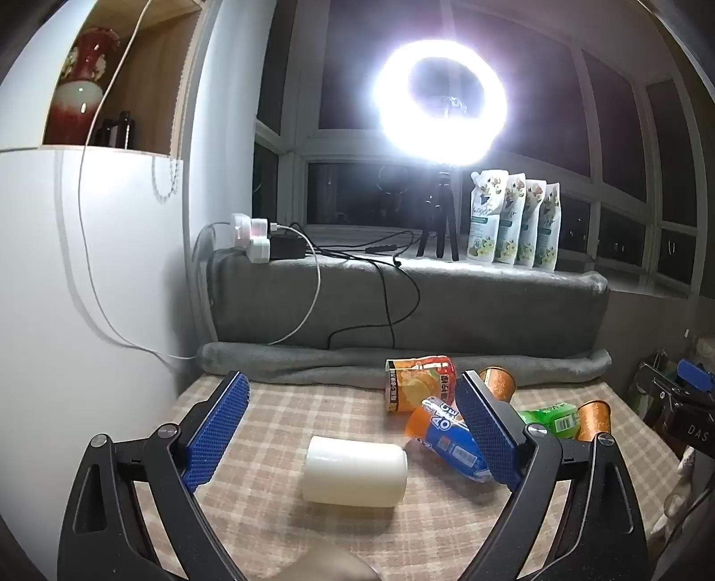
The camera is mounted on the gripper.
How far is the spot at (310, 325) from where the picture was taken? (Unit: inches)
18.2 in
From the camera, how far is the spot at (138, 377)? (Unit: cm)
31.8 cm
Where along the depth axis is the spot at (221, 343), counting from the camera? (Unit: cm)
43.7 cm
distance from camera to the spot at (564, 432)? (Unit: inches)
9.6 in
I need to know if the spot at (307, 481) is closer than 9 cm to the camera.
No
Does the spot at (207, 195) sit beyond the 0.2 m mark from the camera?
Yes
